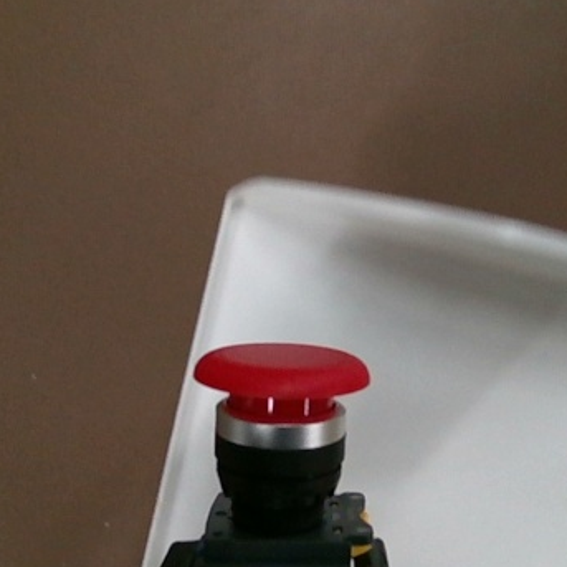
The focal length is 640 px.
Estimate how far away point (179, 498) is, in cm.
21.5
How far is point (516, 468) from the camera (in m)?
0.229
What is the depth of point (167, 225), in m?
0.354
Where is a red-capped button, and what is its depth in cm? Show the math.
Position in the image: (278, 382)
Opposite edges: (204, 383), (367, 383)
Size in the image = 367 - 204 = 163 px
Real size ≈ 3.5 cm
Depth = focal length × real size / size in the image = 640 × 3.5 / 163 = 13.7 cm
